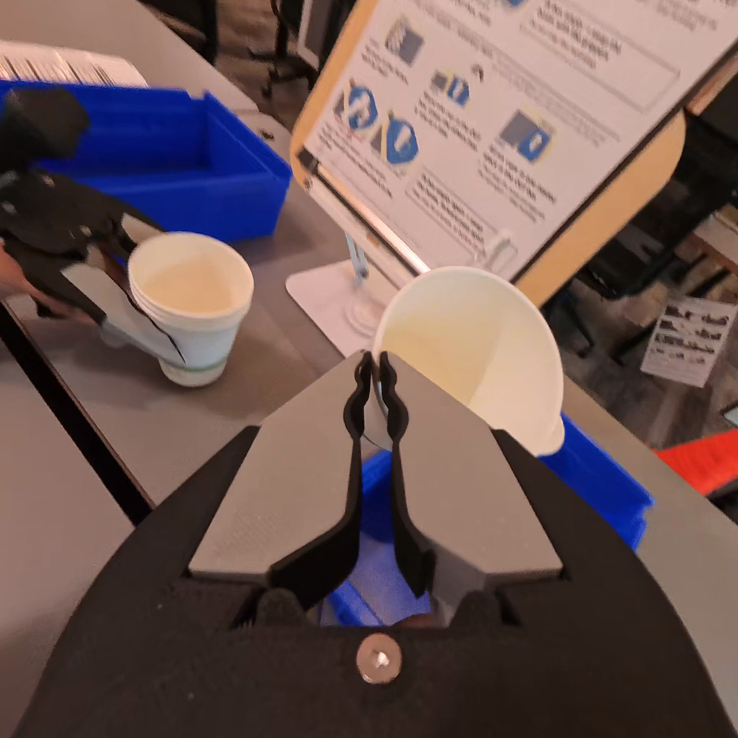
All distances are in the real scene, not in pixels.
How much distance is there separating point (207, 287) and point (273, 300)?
17.0cm

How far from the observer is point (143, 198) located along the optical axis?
1.394 ft

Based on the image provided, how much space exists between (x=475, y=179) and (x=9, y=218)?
353 millimetres

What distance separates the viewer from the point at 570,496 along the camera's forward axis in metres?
0.075

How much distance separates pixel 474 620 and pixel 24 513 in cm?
37.4

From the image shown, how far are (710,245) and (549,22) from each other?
6.343 ft

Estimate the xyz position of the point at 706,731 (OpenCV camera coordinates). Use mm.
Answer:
(41, 44, 43)

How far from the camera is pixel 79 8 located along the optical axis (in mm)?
858

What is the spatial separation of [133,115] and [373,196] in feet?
1.271

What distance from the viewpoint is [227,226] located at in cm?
53.7

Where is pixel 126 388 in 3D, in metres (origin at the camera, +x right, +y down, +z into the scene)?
(-0.236, 0.020, 0.382)

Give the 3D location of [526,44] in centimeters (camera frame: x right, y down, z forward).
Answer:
(12.7, -26.0, 32.6)

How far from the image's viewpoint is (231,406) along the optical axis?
1.332 feet

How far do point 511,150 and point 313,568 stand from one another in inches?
14.67

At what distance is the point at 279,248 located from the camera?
595 mm

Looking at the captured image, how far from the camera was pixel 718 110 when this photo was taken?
1995 millimetres

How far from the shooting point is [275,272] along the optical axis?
0.558m

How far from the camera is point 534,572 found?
0.062 metres
